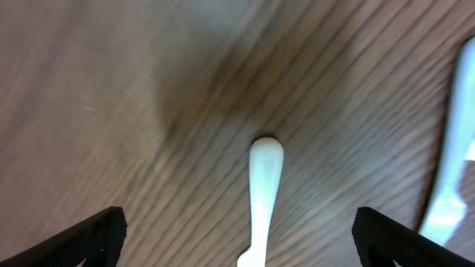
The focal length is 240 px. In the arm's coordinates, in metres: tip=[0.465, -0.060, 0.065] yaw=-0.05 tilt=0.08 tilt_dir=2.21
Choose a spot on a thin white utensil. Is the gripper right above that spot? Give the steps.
Thin white utensil: at (266, 156)
Where the gripper would land: (241, 145)
Offset right in the image ≈ 0.017 m
Offset up in the image ≈ -0.006 m
Image right, in the arm's axes = (cos(yaw), sin(yaw)) = (cos(-0.05), sin(-0.05)) = (0.999, -0.050)
Image up, in the arm's axes = (-sin(yaw), cos(yaw)) = (0.050, 0.999)
Move = offset right × image right + offset up × image up = 0.017 × (0.999, -0.050) + (-0.006) × (0.050, 0.999) = (0.017, -0.007) m
New position = tip + move = (0.465, -0.060) + (0.017, -0.007) = (0.482, -0.067) m
Length of the move = √(0.017² + (-0.007)²) = 0.018 m
Lined up (within 0.02 m)? 0.018 < 0.02, so yes
